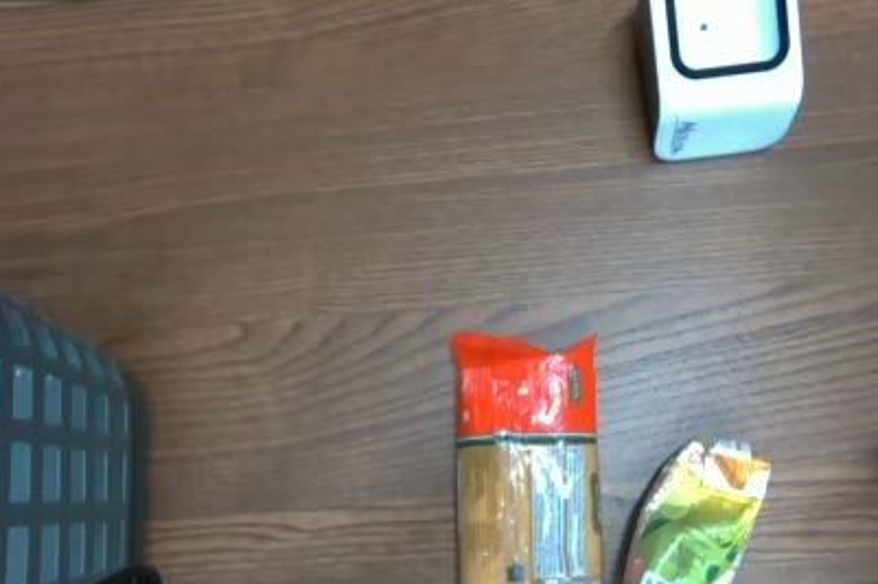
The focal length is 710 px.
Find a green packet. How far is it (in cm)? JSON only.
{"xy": [699, 510], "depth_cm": 40.3}
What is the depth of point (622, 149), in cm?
48.9
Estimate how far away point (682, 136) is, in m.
0.458
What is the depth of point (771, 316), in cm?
46.4
